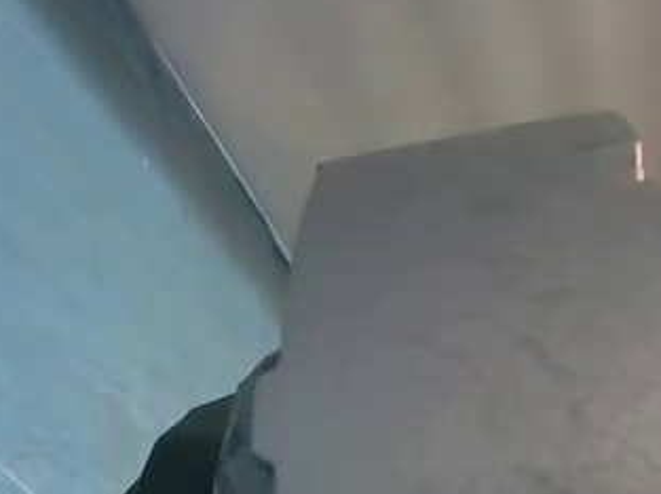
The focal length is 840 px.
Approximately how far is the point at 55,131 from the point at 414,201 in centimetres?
33.1

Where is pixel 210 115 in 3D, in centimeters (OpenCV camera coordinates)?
(-9.1, -10.0, 65.9)

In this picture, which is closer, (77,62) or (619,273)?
(619,273)

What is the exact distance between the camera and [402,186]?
76mm

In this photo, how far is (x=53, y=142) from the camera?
0.369m

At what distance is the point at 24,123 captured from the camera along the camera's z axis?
1.139 ft

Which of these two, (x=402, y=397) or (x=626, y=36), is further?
(x=626, y=36)

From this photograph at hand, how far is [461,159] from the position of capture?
7.7 centimetres

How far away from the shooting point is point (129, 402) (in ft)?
1.071

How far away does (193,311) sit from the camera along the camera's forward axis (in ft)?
1.487

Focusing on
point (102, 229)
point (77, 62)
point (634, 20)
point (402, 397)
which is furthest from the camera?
point (634, 20)

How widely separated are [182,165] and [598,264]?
0.524 metres

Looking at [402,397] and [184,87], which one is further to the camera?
[184,87]

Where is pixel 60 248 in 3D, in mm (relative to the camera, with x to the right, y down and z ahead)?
(-103, 1, 328)

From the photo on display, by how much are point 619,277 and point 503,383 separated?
1.3cm

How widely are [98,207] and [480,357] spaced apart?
34.3 cm

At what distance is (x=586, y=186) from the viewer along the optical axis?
0.236 feet

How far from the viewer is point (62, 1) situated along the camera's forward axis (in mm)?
464

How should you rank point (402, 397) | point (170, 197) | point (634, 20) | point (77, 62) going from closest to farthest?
point (402, 397) → point (77, 62) → point (170, 197) → point (634, 20)

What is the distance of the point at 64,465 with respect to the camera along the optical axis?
25.9cm

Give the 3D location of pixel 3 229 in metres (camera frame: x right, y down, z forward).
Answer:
(-0.111, -0.006, 0.292)

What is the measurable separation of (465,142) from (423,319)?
0.070ft
